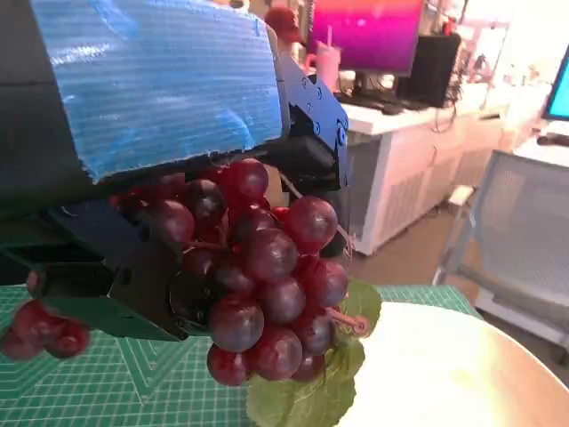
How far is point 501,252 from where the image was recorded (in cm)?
99.2

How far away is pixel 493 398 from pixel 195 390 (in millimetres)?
259

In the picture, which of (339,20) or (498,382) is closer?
(498,382)

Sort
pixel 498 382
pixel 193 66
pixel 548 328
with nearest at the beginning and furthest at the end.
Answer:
pixel 193 66 < pixel 498 382 < pixel 548 328

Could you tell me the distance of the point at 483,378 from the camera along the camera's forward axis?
0.305m

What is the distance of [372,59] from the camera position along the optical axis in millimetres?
1867

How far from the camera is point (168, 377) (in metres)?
0.316

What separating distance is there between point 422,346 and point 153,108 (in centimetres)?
33.7

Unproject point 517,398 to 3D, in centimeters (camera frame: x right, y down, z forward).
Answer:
(19.3, 15.1, 28.4)

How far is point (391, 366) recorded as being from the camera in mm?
322

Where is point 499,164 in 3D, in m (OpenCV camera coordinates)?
(0.568, -0.136, 0.910)

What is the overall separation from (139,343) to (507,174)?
3.098 feet

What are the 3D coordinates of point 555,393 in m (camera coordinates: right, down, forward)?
(0.210, 0.137, 0.268)

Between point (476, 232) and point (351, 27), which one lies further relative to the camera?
point (351, 27)

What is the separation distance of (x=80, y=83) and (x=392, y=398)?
1.103 ft

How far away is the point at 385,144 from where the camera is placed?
5.379ft

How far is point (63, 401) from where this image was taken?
0.287 metres

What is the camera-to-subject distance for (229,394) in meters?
0.307

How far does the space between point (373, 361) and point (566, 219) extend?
32.43 inches

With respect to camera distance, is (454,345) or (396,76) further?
(396,76)

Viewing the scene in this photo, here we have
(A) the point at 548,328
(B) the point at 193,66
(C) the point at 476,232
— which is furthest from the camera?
(A) the point at 548,328

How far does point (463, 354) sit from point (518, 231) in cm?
79.2

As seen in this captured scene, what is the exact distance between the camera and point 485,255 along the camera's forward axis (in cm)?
102.7
